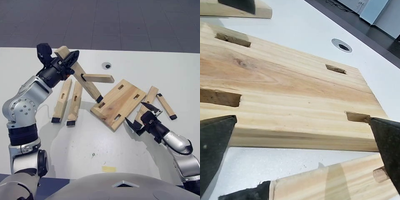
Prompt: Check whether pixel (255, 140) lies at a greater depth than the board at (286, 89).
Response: no

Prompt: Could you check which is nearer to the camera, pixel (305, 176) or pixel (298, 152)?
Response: pixel (305, 176)

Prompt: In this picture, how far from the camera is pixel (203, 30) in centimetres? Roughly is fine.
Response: 16

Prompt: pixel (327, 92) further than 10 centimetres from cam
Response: yes

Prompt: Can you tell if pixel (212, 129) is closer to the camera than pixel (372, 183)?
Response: yes

